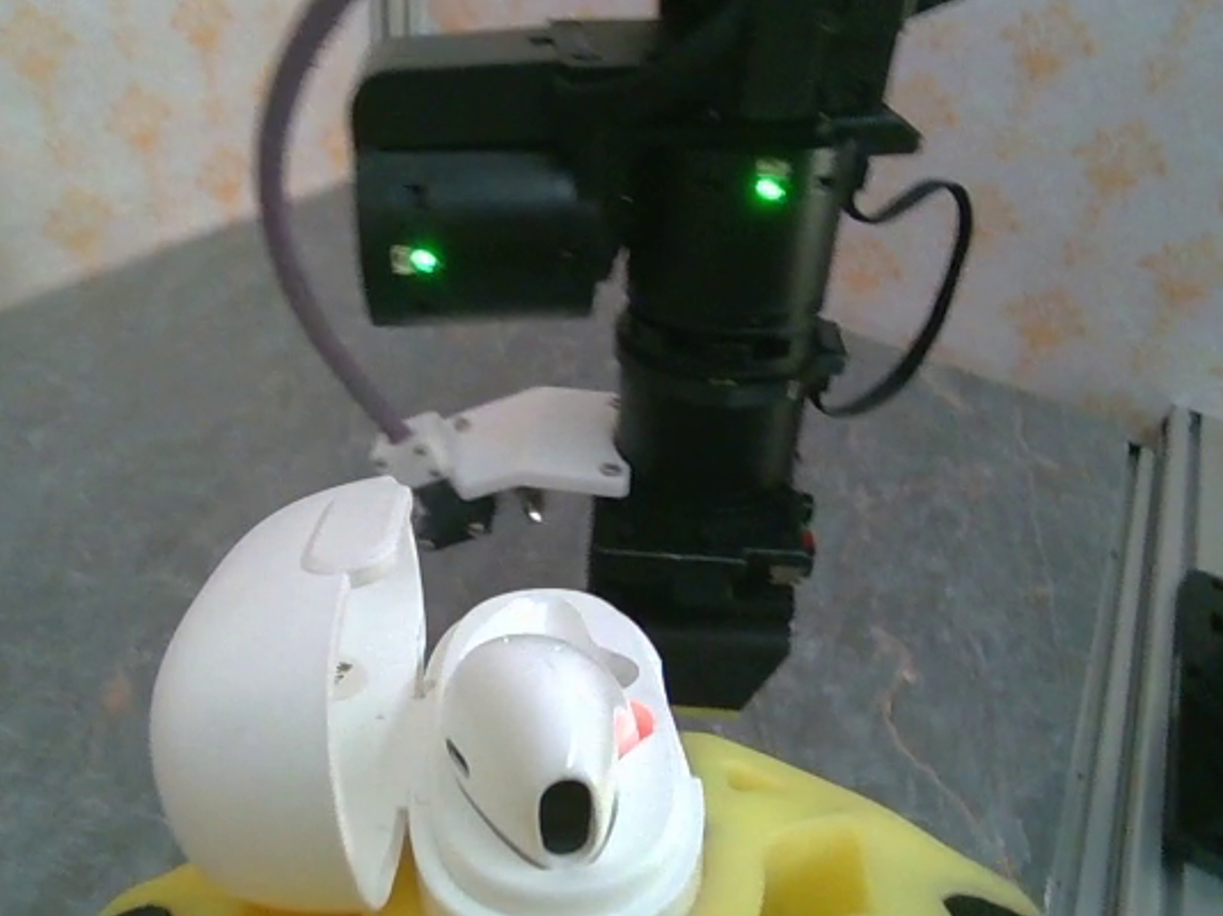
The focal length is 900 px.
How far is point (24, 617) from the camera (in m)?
0.410
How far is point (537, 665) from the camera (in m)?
0.061
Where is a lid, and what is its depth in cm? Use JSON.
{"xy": [289, 672], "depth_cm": 5.6}
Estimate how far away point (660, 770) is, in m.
0.064
